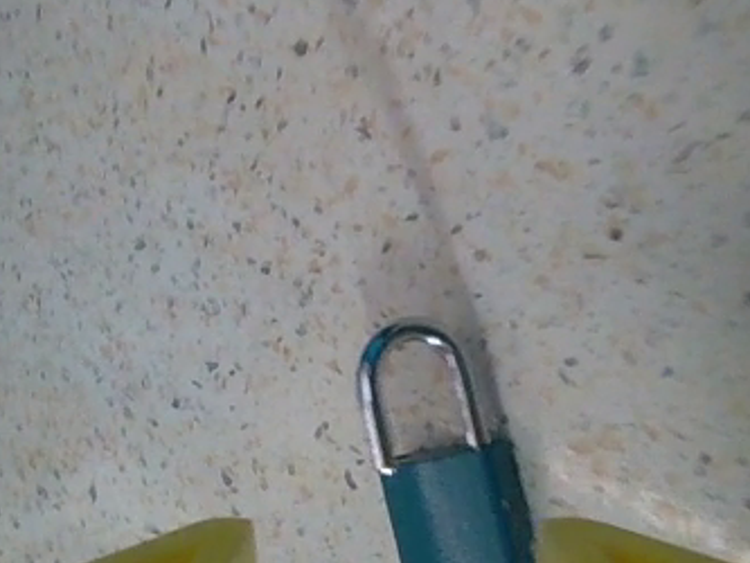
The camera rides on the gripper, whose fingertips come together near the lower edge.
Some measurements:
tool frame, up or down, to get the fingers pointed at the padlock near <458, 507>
Down
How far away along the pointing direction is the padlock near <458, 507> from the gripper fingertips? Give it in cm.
Around 4.3cm
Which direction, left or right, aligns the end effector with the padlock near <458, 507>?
Right
